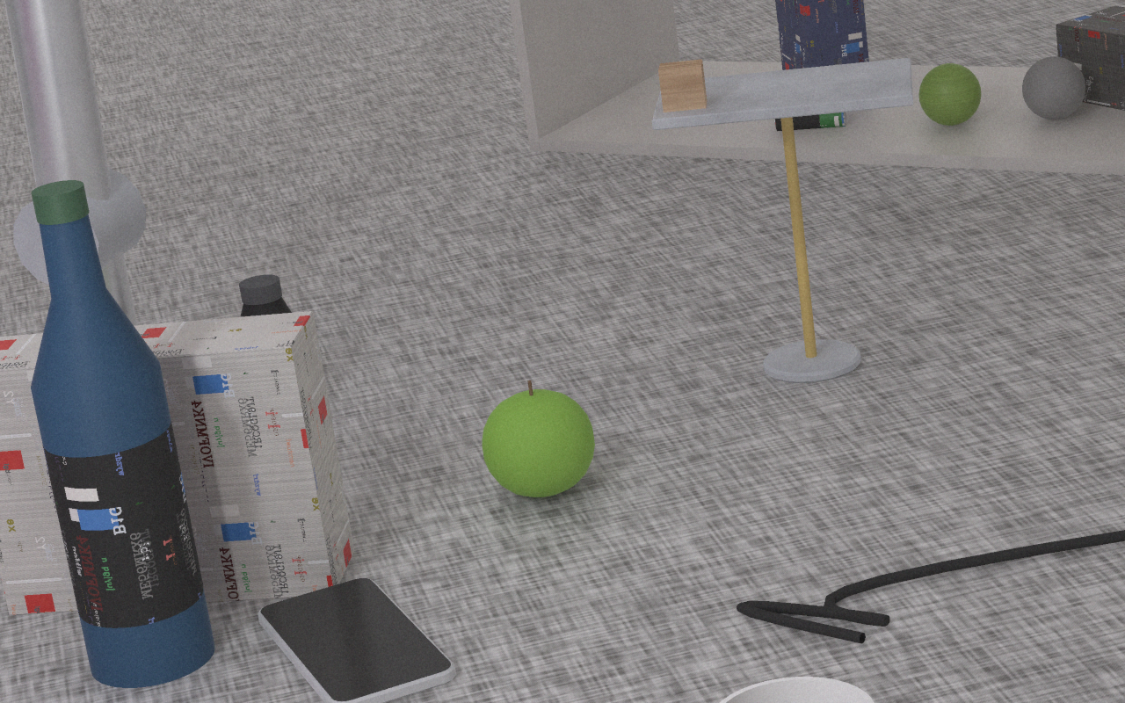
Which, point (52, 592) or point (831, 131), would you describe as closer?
point (52, 592)

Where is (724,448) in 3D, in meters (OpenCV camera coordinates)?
(0.111, 0.066, 1.804)

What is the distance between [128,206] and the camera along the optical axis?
1912mm

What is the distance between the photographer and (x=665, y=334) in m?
2.034

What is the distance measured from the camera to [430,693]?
1.518m

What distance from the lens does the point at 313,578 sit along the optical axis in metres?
1.660

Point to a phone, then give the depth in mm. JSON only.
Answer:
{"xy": [356, 644], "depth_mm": 1572}

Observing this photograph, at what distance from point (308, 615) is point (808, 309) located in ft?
1.584

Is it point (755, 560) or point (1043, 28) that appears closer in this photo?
point (755, 560)

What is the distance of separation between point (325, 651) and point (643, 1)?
4.231ft

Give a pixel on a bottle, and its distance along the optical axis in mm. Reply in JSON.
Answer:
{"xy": [113, 467], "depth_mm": 1526}

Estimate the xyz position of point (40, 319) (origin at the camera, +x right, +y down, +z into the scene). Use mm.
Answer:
(-449, -28, 2275)

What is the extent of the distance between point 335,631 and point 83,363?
22.7cm

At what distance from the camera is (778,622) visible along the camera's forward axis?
5.047 feet

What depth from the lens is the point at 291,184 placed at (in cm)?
257.4

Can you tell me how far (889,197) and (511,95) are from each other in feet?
2.044

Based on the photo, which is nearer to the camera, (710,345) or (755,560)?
(755,560)

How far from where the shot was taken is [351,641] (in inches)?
62.06

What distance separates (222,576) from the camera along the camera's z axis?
1667 mm
